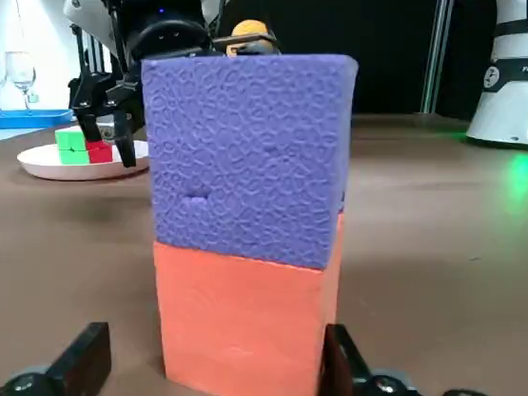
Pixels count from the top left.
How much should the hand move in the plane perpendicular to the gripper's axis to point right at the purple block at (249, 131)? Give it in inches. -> About 0 inches to the right and 3 inches up.
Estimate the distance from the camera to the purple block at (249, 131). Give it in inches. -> The camera is 4 inches from the purple block at (249, 131).
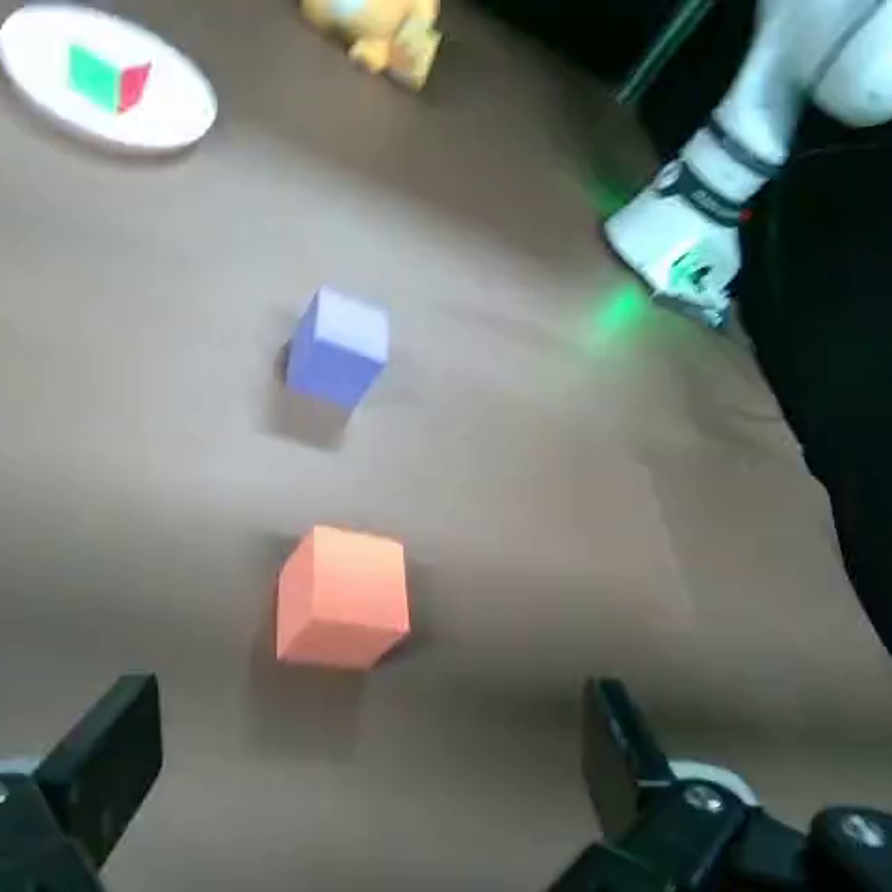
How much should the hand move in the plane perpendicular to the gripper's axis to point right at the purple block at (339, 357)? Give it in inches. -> About 2 inches to the left and 3 inches up.
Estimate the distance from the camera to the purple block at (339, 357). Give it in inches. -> The camera is 21 inches from the purple block at (339, 357).
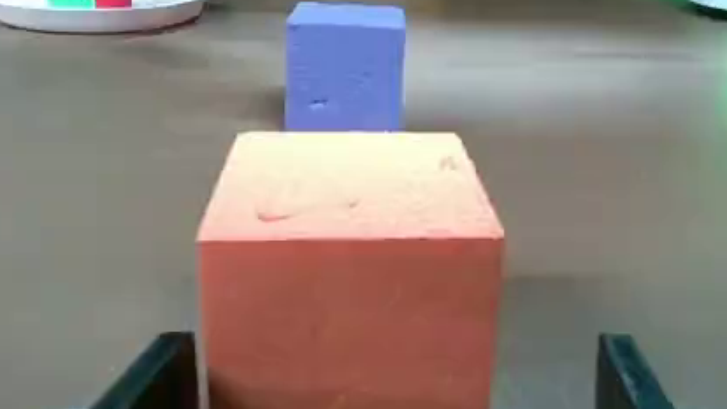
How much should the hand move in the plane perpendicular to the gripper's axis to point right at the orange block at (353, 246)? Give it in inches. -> About 0 inches to the left and 1 inch up.
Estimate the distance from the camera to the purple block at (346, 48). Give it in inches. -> The camera is 13 inches from the purple block at (346, 48).
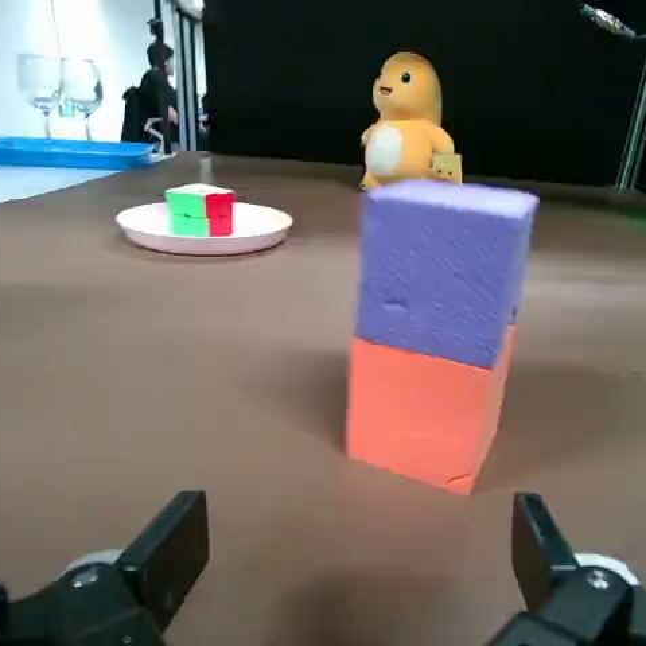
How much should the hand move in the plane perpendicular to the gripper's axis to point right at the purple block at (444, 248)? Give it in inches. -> About 1 inch to the right and 3 inches up.
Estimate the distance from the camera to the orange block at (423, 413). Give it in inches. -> The camera is 9 inches from the orange block at (423, 413).
